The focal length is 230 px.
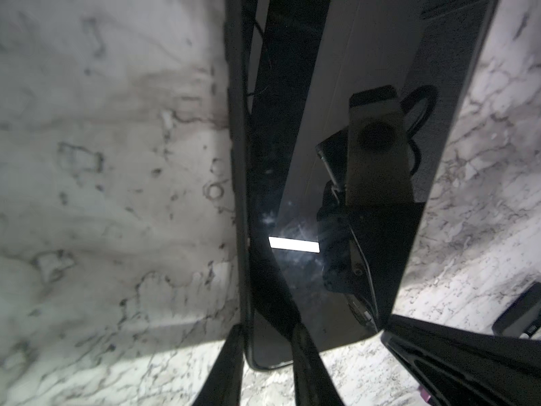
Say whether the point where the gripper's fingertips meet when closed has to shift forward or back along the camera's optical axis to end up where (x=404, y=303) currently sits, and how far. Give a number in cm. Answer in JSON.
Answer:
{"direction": "forward", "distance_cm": 5.7}

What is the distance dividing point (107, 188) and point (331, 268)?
8.1 cm

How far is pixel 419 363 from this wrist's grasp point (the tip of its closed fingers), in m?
0.077

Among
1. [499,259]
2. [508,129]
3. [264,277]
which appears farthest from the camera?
[499,259]

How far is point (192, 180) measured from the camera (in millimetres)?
66

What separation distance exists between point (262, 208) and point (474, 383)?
0.105 meters

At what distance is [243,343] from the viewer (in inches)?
3.61

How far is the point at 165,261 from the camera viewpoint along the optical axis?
7.2 centimetres

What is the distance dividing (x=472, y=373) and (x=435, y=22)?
119 millimetres

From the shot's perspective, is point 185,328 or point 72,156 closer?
point 72,156

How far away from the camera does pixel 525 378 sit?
0.082 m

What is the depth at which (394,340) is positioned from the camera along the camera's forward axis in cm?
11.2

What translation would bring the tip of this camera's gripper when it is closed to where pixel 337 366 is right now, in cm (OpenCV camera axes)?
(4.6, 4.6, 5.3)

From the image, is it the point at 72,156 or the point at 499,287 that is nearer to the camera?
the point at 72,156

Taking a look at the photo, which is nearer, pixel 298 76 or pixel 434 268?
pixel 298 76

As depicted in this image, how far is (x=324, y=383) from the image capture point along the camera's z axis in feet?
0.208

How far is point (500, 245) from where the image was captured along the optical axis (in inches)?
6.89

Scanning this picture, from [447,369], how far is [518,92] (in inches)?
4.85

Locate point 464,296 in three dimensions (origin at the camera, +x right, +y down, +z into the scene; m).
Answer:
(0.158, 0.072, 0.187)

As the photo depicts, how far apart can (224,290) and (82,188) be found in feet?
0.178

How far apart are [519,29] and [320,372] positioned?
14.4 centimetres

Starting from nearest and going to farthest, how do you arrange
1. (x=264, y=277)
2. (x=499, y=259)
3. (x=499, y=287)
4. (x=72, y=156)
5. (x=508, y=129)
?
(x=72, y=156) < (x=264, y=277) < (x=508, y=129) < (x=499, y=259) < (x=499, y=287)

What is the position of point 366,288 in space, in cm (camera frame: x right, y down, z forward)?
(4.4, 3.7, 10.4)

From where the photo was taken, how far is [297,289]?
91 mm

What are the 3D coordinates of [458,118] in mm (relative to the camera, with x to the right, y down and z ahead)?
(81, -34, 101)

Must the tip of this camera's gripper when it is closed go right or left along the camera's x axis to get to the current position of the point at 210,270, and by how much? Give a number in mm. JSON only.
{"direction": "left", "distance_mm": 19}

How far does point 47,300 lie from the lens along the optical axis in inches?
2.43
